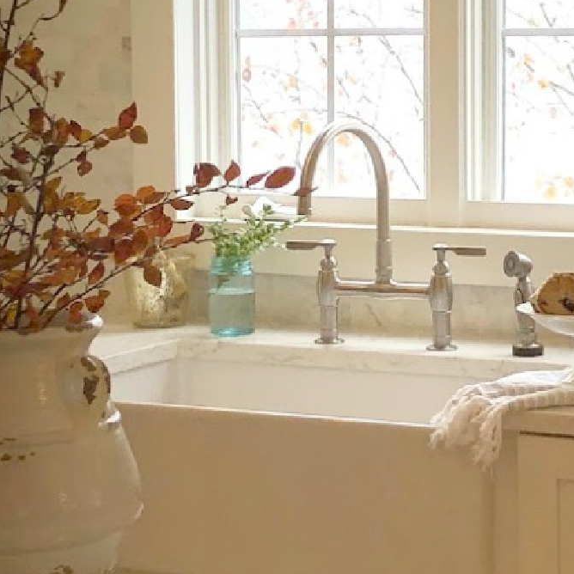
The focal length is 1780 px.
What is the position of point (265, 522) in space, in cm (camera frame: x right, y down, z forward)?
(-3, 38, 292)

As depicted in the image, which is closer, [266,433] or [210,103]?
[266,433]

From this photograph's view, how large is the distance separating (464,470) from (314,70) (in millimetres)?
1199

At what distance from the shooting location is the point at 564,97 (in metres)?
3.42

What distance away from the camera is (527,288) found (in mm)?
3218

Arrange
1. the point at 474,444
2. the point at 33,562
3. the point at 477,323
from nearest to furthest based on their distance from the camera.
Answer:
1. the point at 33,562
2. the point at 474,444
3. the point at 477,323

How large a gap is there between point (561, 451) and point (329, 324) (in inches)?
32.8

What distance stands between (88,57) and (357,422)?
1.27m

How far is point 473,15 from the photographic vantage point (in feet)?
11.3

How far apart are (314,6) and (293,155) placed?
309 millimetres

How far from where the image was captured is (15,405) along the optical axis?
1444mm

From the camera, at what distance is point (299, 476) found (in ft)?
9.48

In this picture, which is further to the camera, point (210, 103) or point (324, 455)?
point (210, 103)

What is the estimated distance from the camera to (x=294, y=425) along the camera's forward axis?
288cm

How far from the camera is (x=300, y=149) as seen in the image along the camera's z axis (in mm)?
3709

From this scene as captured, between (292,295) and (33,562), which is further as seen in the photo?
(292,295)

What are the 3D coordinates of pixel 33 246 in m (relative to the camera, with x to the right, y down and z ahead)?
(-0.20, -0.03, 1.40)

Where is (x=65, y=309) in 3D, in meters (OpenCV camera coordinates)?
(-0.18, 0.02, 1.49)

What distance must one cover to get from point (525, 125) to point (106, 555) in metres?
2.14

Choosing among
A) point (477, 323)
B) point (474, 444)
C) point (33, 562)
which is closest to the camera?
point (33, 562)

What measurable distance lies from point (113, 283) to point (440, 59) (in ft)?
2.83

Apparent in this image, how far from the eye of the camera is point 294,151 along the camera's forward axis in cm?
372

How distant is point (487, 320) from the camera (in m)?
3.45
